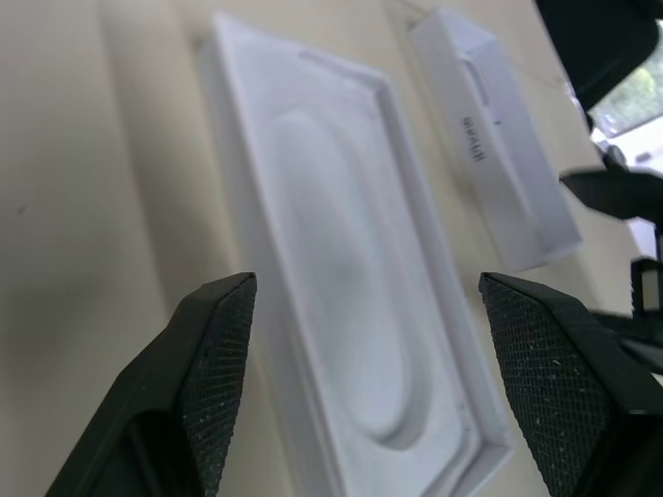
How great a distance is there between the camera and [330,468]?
0.122m

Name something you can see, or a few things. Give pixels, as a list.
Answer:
- white box [240,155]

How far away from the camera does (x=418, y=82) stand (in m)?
0.286

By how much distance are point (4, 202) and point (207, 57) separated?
0.092 meters

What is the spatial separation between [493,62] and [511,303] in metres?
0.332

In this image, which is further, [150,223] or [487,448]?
[487,448]

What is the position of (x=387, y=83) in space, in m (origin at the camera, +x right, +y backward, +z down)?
(0.032, -0.234, -0.096)

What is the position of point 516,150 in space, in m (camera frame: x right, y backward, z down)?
(0.152, -0.336, -0.082)

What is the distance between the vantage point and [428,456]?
15.9cm

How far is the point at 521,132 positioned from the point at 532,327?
1.013 feet

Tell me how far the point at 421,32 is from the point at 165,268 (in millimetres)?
271

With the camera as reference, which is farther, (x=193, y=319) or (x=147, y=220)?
(x=147, y=220)

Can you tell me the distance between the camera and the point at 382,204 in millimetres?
199

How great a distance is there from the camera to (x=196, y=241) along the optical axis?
0.128m

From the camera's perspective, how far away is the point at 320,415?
0.124 meters

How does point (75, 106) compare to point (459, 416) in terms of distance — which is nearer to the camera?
point (75, 106)

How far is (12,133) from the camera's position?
0.341 feet

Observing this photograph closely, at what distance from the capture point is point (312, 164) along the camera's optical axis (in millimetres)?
174
